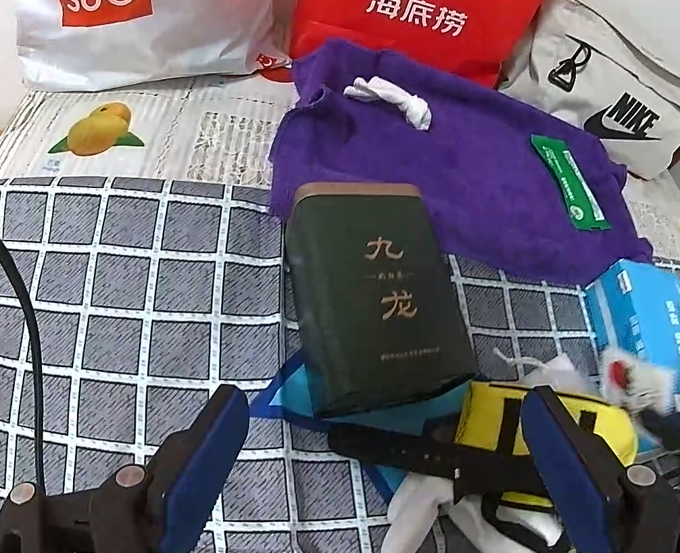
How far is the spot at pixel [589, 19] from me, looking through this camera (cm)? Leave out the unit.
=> 33.9
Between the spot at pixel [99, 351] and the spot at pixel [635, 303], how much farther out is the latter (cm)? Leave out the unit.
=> 4.8
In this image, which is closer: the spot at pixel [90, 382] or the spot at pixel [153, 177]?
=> spot at pixel [90, 382]
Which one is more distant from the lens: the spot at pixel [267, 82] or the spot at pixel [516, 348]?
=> spot at pixel [267, 82]
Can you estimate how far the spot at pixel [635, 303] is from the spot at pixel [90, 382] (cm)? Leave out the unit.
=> 37.6
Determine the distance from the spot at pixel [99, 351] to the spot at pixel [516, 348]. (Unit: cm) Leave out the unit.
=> 27.8
